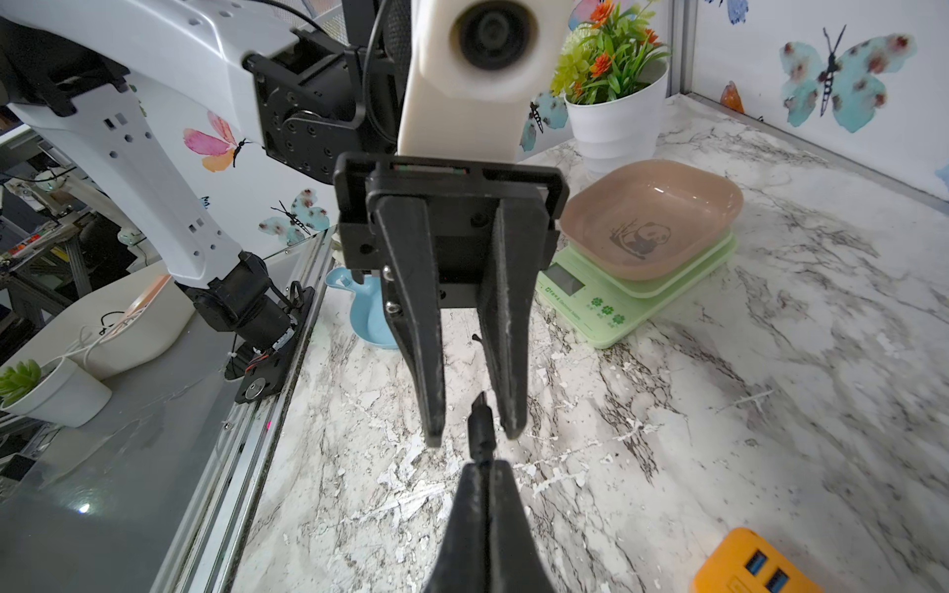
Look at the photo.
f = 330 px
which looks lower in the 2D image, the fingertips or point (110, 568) Point (110, 568).
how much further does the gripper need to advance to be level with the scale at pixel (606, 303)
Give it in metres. 0.231 m.
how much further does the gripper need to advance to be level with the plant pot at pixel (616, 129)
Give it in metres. 0.402 m.
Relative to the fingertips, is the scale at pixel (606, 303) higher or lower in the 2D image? Higher.
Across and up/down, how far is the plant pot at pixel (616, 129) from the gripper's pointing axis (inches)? Right by 6.8 in; up by 2.9 in.
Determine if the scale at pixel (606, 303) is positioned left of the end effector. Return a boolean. False
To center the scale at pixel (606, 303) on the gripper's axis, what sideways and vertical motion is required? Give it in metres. Right by 0.126 m; down by 0.067 m.
